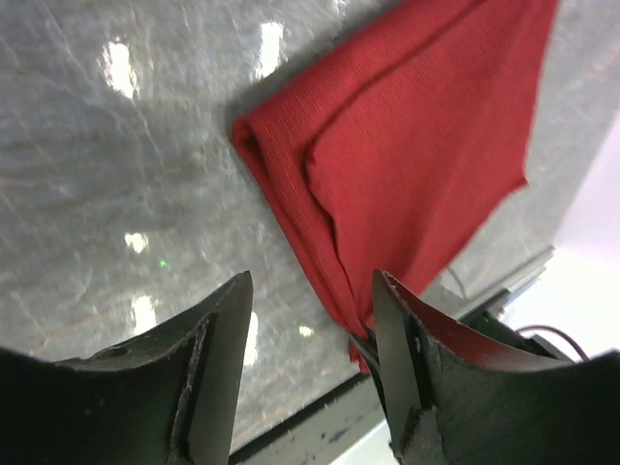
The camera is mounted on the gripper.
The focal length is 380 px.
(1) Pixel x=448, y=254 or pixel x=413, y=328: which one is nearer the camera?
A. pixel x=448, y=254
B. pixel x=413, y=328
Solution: B. pixel x=413, y=328
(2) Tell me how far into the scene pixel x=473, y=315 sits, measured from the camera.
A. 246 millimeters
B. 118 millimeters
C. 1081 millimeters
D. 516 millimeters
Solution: D. 516 millimeters
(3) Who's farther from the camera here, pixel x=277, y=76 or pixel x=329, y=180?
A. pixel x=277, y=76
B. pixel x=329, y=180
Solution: B. pixel x=329, y=180
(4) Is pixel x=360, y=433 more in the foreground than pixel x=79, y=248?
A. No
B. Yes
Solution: A. No
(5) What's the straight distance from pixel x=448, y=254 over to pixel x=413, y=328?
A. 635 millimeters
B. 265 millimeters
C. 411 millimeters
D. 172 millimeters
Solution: B. 265 millimeters
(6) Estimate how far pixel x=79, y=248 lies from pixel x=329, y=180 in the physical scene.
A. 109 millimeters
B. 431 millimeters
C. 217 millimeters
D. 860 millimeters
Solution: A. 109 millimeters
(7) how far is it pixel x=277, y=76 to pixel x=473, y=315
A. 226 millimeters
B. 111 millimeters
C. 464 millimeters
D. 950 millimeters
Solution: C. 464 millimeters
